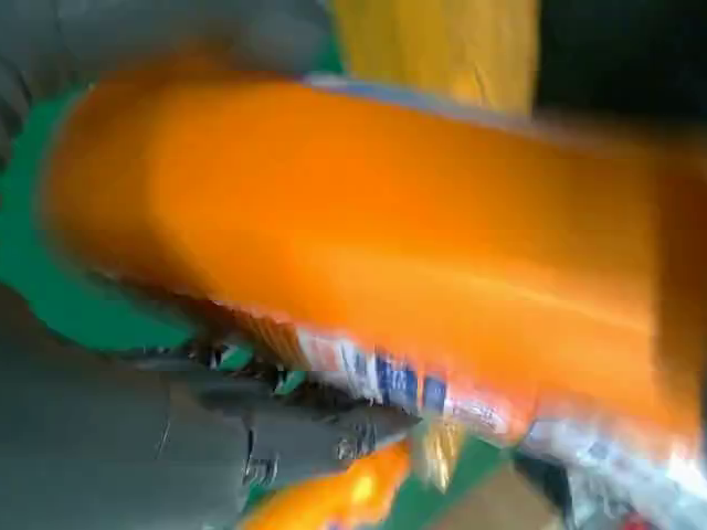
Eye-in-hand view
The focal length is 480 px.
### Camera-to-spot at pixel x=556, y=479 range (mm)? Leave out the unit.
801

### i need the depth for the spot at pixel x=481, y=29
In mm, please. Leave out the unit.
269

### How far is the spot at pixel x=439, y=60 from me, looking through this camera (mm)? Leave out the unit.
265

### Depth estimate for the spot at pixel x=493, y=507, please. In mm, please. Leave out the unit.
780

### Relative to the camera, is the spot at pixel x=481, y=501 nearer than the spot at pixel x=316, y=498? (Y/N)
N.

